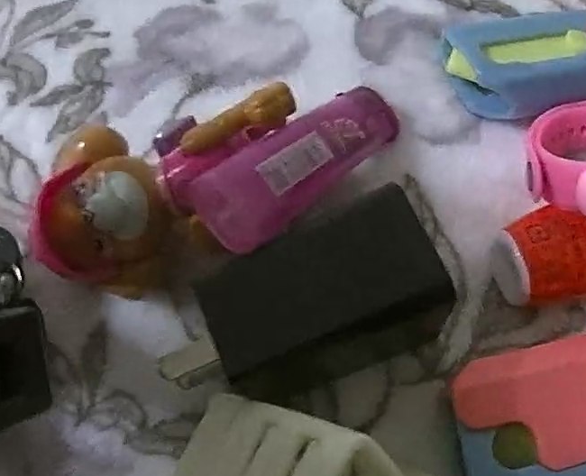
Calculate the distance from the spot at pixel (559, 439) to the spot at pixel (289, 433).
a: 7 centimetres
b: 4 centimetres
a
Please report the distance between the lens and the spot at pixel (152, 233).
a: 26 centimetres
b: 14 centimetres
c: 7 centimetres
b
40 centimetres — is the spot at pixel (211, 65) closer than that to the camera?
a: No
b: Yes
b
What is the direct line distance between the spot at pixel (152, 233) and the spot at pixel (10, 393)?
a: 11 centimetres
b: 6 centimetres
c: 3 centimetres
b
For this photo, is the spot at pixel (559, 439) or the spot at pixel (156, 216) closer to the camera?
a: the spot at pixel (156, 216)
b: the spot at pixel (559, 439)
b
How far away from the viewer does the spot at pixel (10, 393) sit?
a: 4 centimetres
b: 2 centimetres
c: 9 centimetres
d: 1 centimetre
c
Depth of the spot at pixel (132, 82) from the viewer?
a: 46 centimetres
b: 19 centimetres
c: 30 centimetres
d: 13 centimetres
b
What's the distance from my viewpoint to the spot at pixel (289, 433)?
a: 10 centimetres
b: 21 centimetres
a
